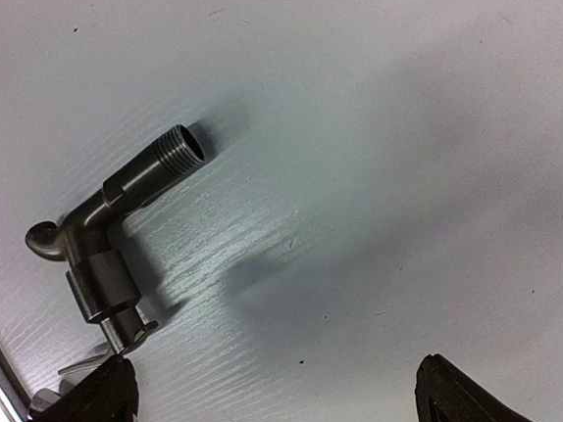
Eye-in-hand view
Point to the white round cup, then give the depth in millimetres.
I can't spot any white round cup.
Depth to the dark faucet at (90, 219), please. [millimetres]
~133 millimeters.
